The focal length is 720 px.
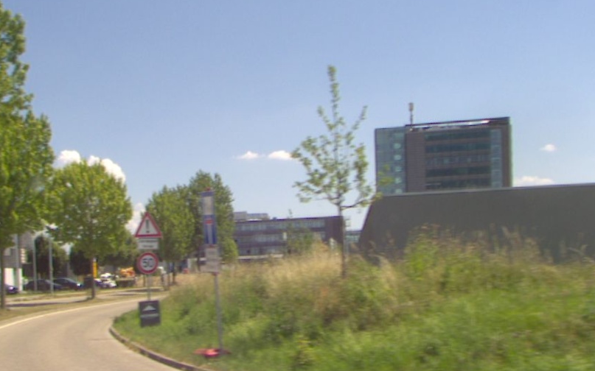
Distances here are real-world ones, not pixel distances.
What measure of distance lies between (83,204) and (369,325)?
33.2 metres

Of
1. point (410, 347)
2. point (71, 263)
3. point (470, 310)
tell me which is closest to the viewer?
point (410, 347)

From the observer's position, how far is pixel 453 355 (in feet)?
30.9

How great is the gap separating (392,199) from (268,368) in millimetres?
7696

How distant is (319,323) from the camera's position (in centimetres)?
1237

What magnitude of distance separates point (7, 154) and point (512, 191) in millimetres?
19614

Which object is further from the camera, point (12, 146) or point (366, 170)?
point (12, 146)

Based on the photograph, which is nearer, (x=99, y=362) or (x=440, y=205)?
(x=99, y=362)

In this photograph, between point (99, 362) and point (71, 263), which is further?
point (71, 263)

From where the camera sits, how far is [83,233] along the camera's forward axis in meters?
43.2

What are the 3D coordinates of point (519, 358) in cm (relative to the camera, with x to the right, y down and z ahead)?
(259, 196, 874)

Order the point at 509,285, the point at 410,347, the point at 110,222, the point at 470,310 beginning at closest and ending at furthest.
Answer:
the point at 410,347
the point at 470,310
the point at 509,285
the point at 110,222

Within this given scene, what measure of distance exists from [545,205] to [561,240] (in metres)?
0.86

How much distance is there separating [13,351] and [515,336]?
11.5 m

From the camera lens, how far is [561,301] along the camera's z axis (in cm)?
1081

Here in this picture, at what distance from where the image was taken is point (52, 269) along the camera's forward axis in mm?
53132

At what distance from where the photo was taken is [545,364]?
8467 millimetres

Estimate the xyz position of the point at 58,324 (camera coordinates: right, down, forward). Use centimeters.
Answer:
(-886, 489, 2570)

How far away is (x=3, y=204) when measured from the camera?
93.6 ft

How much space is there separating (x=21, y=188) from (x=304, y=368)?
68.9ft

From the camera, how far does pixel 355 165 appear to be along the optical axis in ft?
43.7

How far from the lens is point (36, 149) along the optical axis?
29873mm

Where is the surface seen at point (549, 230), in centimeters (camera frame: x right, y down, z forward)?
(572, 107, 1759)
